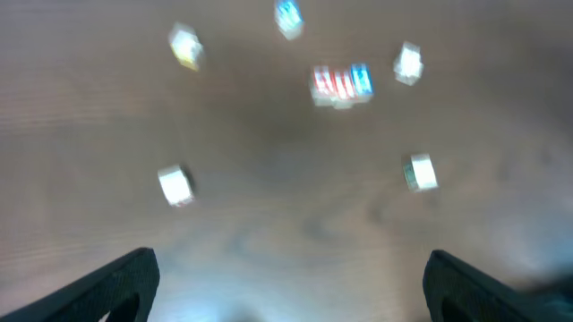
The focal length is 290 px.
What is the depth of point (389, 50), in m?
0.508
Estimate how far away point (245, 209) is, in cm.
40.6
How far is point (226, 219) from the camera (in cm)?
40.0
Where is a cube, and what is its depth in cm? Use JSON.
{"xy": [174, 182], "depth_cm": 37.3}
